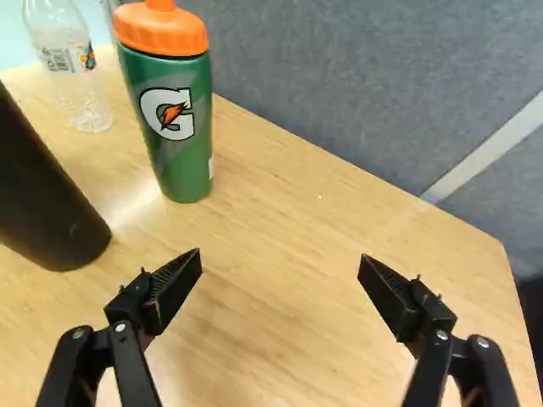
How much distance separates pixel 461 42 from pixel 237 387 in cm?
53.2

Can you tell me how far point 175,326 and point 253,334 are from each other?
0.272 ft

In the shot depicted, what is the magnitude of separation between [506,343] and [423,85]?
17.09 inches

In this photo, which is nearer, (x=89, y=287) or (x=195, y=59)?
(x=195, y=59)

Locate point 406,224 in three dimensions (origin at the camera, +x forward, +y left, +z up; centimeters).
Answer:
(39.3, -24.9, -2.5)

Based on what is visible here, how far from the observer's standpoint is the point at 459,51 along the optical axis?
0.294m

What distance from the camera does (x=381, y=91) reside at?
1.218 ft

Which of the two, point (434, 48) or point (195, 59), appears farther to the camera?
point (434, 48)

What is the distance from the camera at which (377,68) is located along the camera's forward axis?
0.350m

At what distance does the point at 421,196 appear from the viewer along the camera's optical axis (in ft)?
1.548

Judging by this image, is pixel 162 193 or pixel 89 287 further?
pixel 162 193

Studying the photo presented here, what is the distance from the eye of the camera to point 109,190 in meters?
0.280

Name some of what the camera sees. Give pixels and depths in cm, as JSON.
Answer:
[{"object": "green bottle", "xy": [181, 127], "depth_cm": 20.0}]

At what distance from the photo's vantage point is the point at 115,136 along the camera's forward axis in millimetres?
338

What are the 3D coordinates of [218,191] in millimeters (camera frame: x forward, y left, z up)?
(326, 97, 33)

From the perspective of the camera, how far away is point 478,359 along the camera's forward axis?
9.1 cm

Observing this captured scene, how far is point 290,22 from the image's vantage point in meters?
0.357

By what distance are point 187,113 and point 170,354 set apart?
235 millimetres
